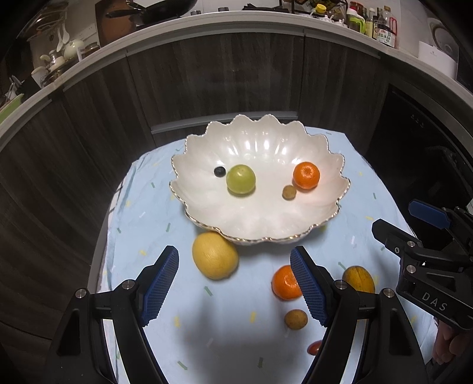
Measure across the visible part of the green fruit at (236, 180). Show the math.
Physical size ≈ 4.7 cm
Opposite edges: (226, 183), (255, 177)
Apparent size = √((255 − 226)² + (183 − 177)²) = 30 px
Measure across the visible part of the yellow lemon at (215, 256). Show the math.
Physical size ≈ 6.2 cm
Opposite edges: (195, 238), (233, 273)
Apparent size = √((233 − 195)² + (273 − 238)²) = 52 px
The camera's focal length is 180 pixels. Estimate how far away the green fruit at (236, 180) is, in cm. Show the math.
Distance from the camera = focal length × physical size / apparent size = 180 × 4.7 / 30 = 28.2 cm
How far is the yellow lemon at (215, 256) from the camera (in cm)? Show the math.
Distance from the camera = focal length × physical size / apparent size = 180 × 6.2 / 52 = 21.5 cm
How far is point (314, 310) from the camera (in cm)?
7.2
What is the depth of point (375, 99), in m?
0.522
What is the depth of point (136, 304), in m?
0.063
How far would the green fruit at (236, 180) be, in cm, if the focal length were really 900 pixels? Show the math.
Distance from the camera = focal length × physical size / apparent size = 900 × 4.7 / 30 = 141.0 cm
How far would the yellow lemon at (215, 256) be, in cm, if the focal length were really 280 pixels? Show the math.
Distance from the camera = focal length × physical size / apparent size = 280 × 6.2 / 52 = 33.4 cm
